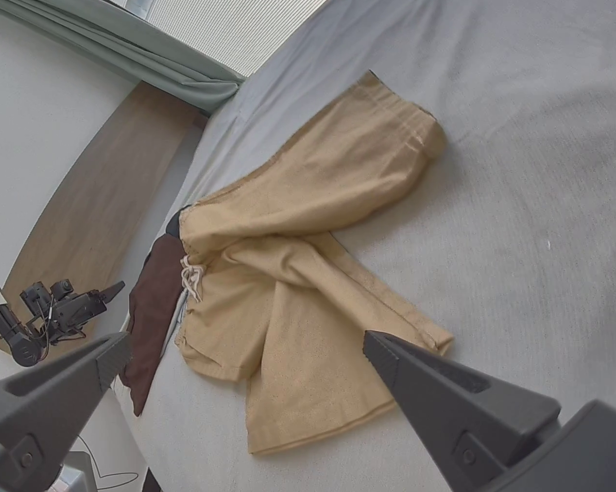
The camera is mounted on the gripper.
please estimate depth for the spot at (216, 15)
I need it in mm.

812 millimeters

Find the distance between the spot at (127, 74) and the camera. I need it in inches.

35.8 inches

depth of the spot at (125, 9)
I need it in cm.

68.7 centimeters

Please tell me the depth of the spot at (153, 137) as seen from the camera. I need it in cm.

102.2 centimeters

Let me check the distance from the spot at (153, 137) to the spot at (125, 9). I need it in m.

0.728 meters

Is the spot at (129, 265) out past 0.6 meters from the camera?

Yep

